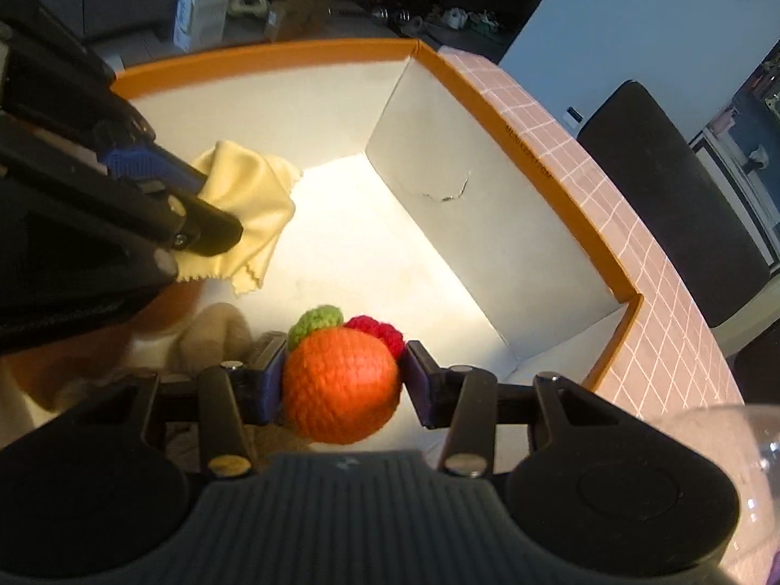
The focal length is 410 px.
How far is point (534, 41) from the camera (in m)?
1.52
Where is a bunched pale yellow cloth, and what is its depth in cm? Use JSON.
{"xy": [248, 192], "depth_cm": 14.8}
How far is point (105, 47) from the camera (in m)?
1.22
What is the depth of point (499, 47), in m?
2.52
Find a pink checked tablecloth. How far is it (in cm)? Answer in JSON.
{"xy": [652, 268], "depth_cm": 43.1}
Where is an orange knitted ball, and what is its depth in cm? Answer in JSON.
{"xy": [339, 386], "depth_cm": 10.8}
